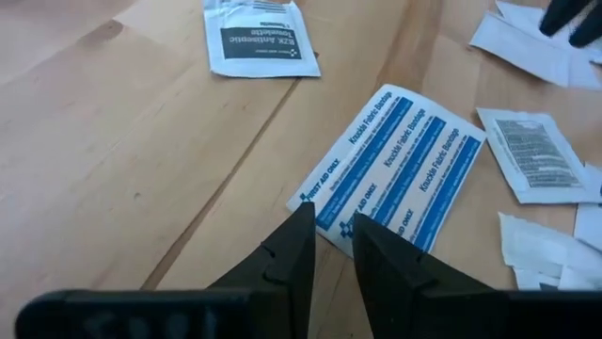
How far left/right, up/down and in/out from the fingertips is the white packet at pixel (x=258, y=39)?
3.0 centimetres to the left, 6.4 centimetres up, 4.6 centimetres forward

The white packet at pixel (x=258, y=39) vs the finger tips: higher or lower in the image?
higher

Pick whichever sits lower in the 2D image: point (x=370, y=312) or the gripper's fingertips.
point (x=370, y=312)

